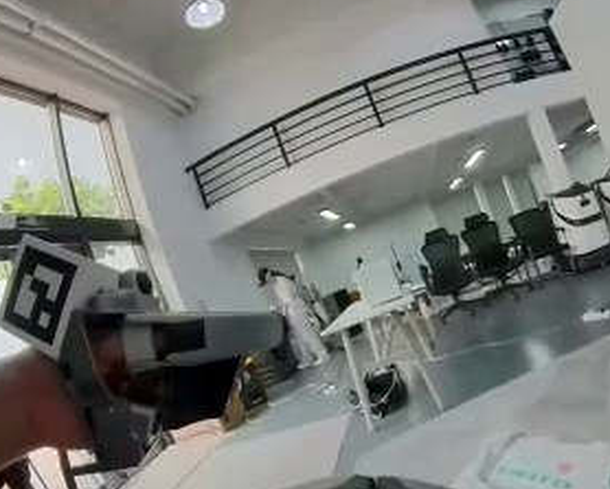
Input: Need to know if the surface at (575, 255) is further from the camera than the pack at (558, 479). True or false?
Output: True.
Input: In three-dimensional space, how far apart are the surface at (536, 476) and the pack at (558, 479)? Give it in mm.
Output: About 26 mm, straight-line.
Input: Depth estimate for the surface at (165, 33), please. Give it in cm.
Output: 543.2 cm.
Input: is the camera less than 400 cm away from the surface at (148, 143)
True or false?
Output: False.
